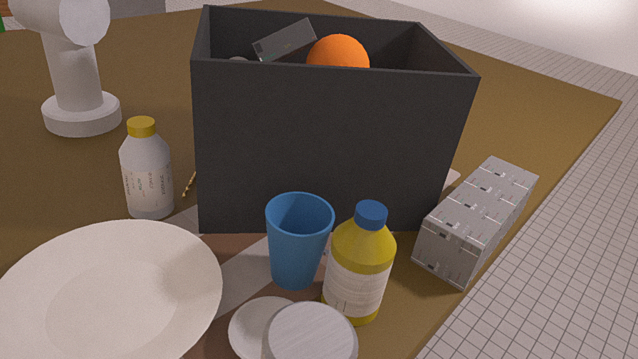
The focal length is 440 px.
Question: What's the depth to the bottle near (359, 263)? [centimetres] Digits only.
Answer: 40.0

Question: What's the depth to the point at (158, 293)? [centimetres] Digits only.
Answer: 45.2

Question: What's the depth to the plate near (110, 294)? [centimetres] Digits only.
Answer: 44.4

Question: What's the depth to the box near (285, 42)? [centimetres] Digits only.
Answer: 50.1

